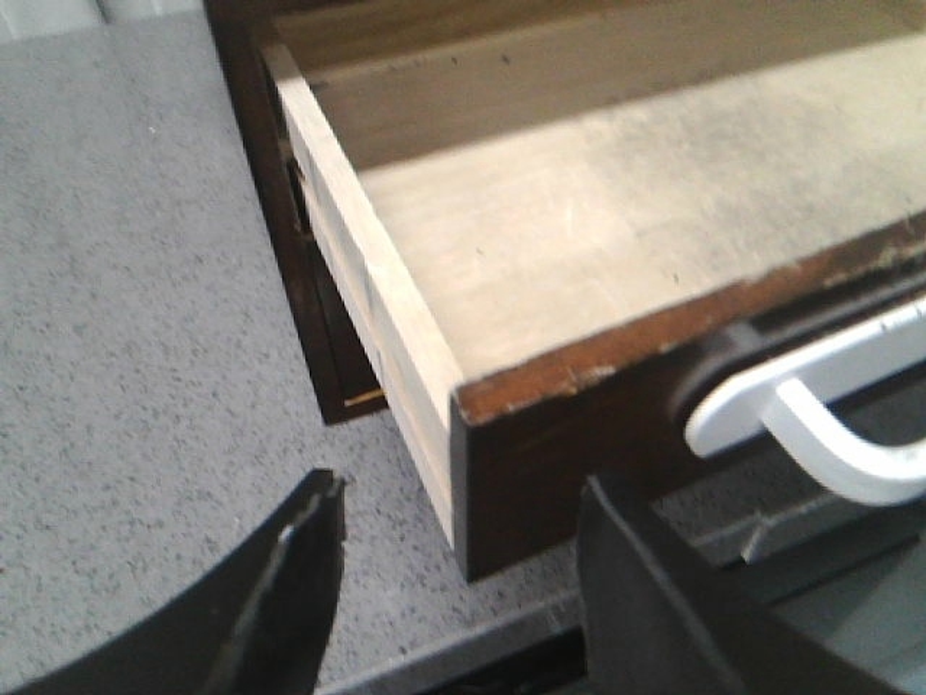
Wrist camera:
* **horizontal and vertical end effector correction for the drawer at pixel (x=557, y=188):** right: 40 millimetres, up: 21 millimetres
* **the white curved hook-shaped handle at pixel (x=873, y=474) sideways correction:** right: 88 millimetres
* **the drawer approach depth from the fingertips:** 186 millimetres
